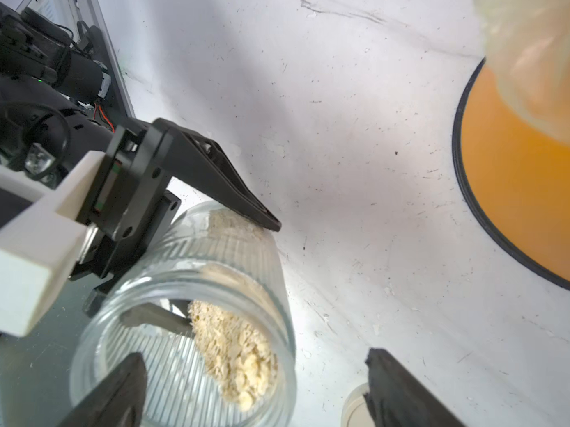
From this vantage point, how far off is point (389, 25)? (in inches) 11.3 in.
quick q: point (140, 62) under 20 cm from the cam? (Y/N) N.
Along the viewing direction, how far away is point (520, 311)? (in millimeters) 245 mm.
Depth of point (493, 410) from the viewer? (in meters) 0.245 m.
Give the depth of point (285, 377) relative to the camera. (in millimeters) 92 mm.
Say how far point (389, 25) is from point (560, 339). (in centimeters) 28.9 cm.
